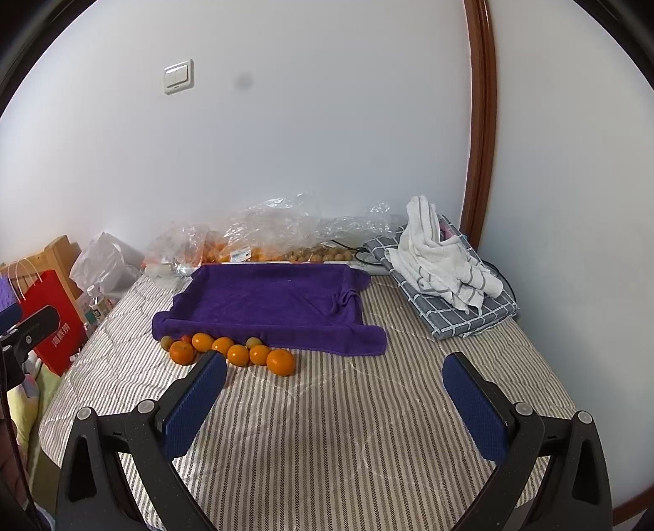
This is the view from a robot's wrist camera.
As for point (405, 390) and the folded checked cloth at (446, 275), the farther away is the folded checked cloth at (446, 275).
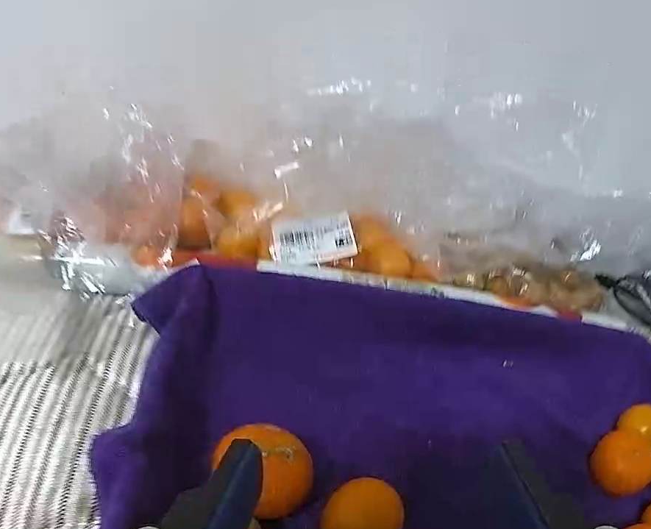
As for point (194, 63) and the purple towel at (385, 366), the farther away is point (194, 63).
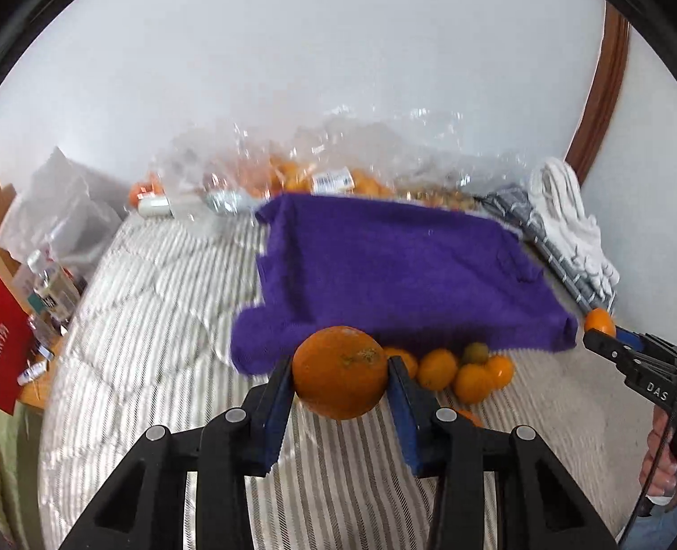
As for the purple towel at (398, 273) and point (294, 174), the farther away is point (294, 174).
